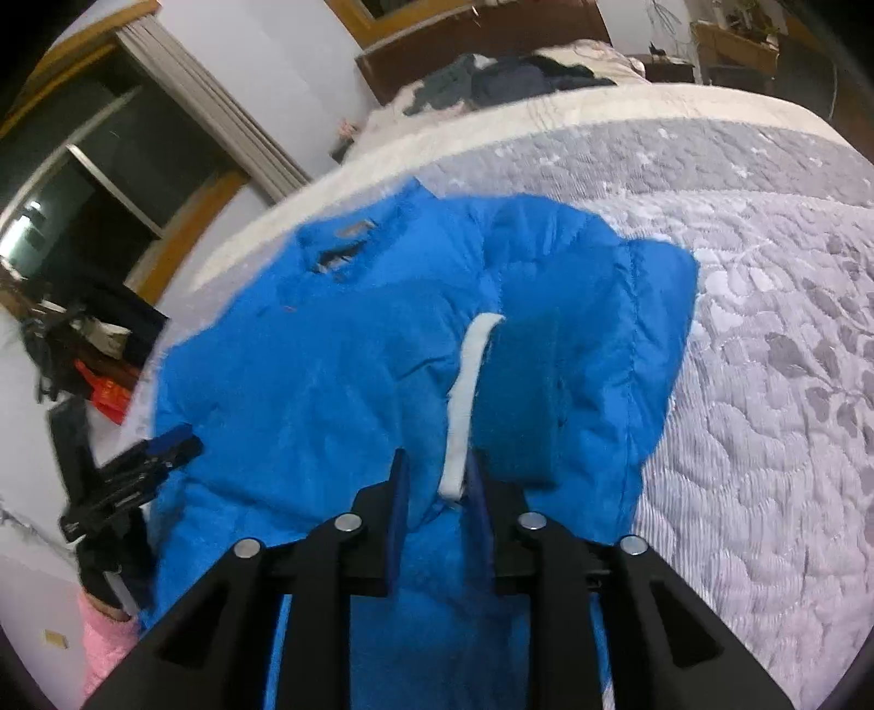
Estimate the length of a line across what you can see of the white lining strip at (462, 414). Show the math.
Real span ~ 7.4 cm
Edges: (444, 499), (485, 312)
Span in the image = sqrt((485 - 444)**2 + (499 - 312)**2) = 191 px
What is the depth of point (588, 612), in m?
0.045
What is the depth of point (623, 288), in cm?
10.8
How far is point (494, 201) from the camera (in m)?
0.205
